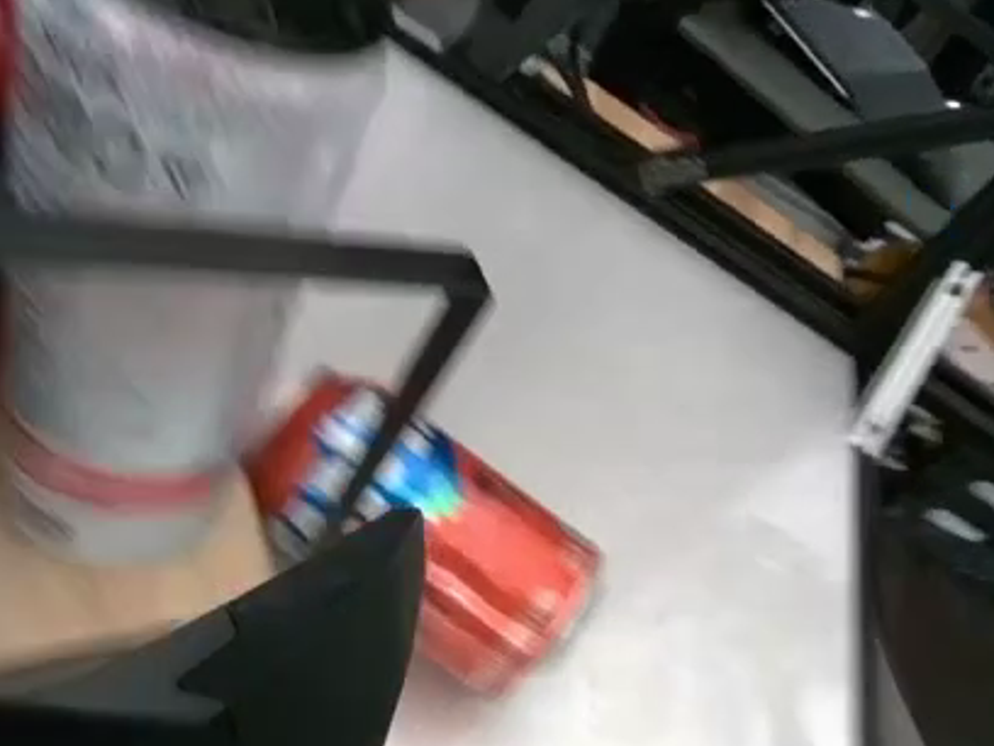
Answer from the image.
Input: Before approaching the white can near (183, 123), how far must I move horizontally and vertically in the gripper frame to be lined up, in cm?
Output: left: 6.8 centimetres; up: 5.5 centimetres
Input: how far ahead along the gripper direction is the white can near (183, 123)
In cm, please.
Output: 3.0 centimetres
